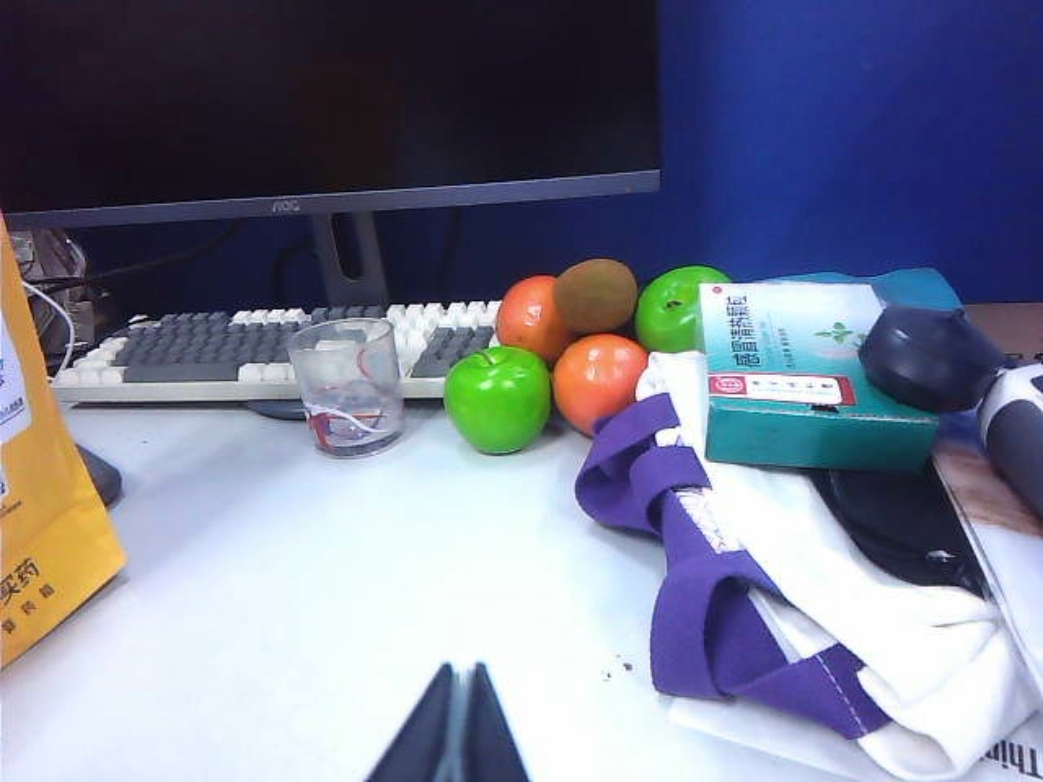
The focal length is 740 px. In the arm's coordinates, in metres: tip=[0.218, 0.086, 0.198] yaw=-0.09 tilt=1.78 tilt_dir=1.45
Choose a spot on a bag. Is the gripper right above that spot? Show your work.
Bag: pixel (59, 544)
Going straight down, the gripper lands: below the image
Offset right in the image ≈ -0.273 m
Offset up in the image ≈ 0.281 m
Image right, in the arm's axes = (cos(yaw), sin(yaw)) = (cos(-0.09), sin(-0.09)) = (0.996, -0.090)
Image up, in the arm's axes = (-sin(yaw), cos(yaw)) = (0.090, 0.996)
Move = offset right × image right + offset up × image up = -0.273 × (0.996, -0.090) + 0.281 × (0.090, 0.996) = (-0.247, 0.304) m
New position = tip + move = (0.218, 0.086) + (-0.247, 0.304) = (-0.029, 0.390) m
Length of the move = √((-0.247)² + 0.304²) = 0.392 m
Lined up (within 0.02 m)? 0.392 ≥ 0.02, so no
